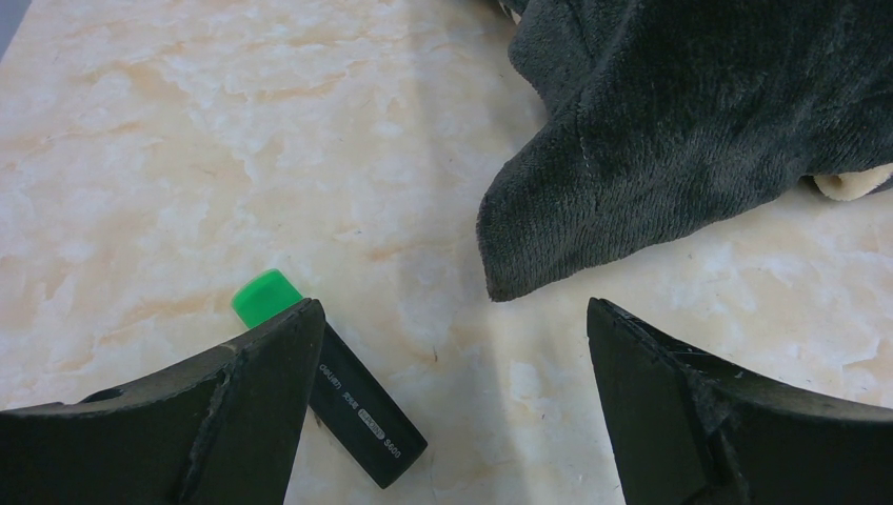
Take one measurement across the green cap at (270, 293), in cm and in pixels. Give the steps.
Actual span ≈ 2.5 cm
Edge pixels: (239, 315), (288, 282)
Span in the image = √((288 − 239)² + (315 − 282)²) = 59 px
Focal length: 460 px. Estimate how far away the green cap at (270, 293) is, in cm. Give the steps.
Depth = focal length × actual span / span in the image = 460 × 2.5 / 59 = 19.5 cm
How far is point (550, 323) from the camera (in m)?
0.21
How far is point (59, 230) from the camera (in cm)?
23.6
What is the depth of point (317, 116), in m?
0.28
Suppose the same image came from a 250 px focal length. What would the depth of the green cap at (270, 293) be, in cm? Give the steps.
Depth = focal length × actual span / span in the image = 250 × 2.5 / 59 = 10.6 cm
